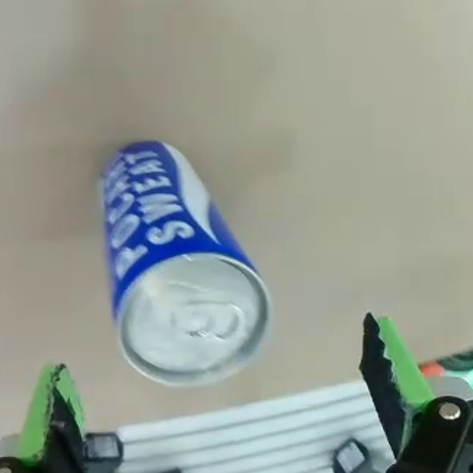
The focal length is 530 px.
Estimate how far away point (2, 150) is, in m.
0.253
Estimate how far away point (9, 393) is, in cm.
30.9
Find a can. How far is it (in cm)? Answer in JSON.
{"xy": [178, 269], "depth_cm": 16.0}
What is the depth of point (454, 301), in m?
0.392
